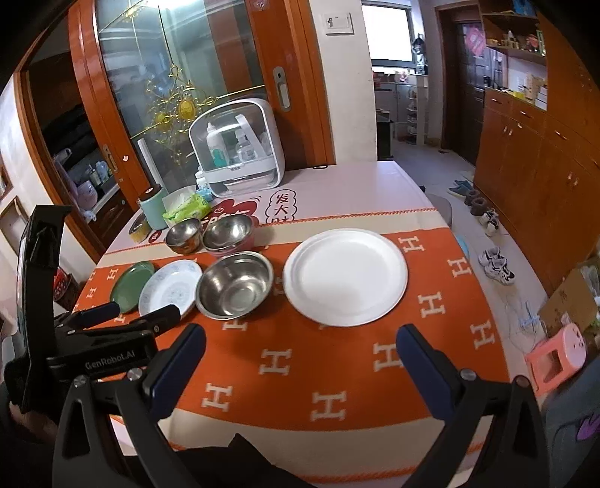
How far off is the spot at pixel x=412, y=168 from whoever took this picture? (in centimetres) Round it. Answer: around 214cm
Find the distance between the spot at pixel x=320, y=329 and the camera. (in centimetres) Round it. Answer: around 36cm
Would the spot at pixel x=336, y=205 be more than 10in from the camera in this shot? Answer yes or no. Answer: yes
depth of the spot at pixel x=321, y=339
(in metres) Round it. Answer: around 0.35m
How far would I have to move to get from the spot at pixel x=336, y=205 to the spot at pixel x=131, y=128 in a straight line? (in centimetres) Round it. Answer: around 88cm
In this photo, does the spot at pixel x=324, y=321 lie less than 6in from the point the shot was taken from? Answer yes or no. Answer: no
